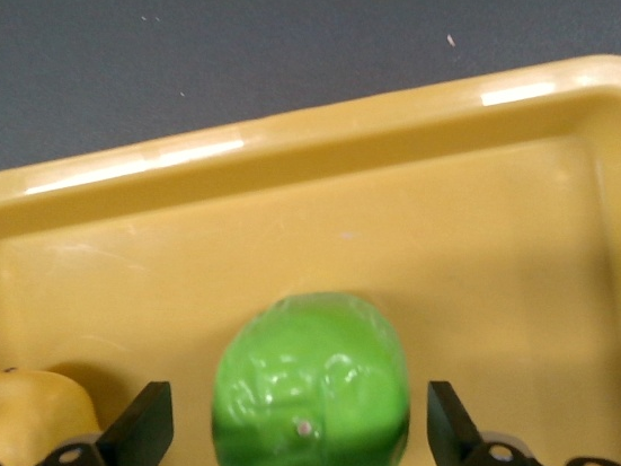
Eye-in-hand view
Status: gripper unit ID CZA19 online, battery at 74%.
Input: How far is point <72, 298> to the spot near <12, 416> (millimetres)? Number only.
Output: 56
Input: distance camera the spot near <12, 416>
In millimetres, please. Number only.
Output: 167
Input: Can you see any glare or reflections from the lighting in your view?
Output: Yes, bright light reflects off the rim of the tray and off the rounded green object.
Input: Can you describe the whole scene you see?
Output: I see a yellow tray resting on a dark surface that has a few small pale specks on it. In the tray, a glossy, rounded green object sits between my two black gripper fingers. Part of a smooth yellow object is visible at the lower left.
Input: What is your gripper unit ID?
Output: My gripper unit ID is CZA19.
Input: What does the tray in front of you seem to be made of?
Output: Smooth, shiny plastic
